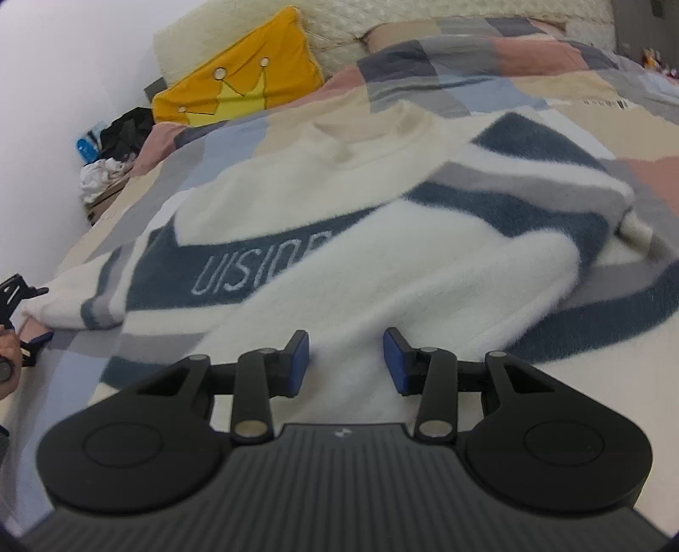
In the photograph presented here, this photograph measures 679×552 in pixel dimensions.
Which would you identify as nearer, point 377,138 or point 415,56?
point 377,138

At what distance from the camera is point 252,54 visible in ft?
2.676

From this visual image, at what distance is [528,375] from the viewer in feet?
0.245

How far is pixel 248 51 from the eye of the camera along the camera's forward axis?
2.667 feet

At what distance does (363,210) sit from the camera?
0.934 ft

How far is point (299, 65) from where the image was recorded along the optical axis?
828 millimetres

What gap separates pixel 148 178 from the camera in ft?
2.455

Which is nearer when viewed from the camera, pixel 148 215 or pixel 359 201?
pixel 359 201

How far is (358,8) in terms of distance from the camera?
0.790 m

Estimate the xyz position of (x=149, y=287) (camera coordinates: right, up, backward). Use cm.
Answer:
(-21.4, -2.7, -29.5)

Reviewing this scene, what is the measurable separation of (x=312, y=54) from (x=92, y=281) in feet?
2.959

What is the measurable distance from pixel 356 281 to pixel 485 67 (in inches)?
27.00

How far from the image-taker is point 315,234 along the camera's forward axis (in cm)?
28.2

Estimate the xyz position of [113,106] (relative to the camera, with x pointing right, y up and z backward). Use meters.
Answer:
(-1.224, 0.826, -1.165)

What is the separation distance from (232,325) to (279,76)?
2.926ft

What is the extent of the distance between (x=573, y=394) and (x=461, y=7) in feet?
3.780

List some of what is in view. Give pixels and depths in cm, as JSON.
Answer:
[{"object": "bed", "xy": [551, 98], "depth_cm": 44.8}]

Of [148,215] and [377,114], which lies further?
[148,215]
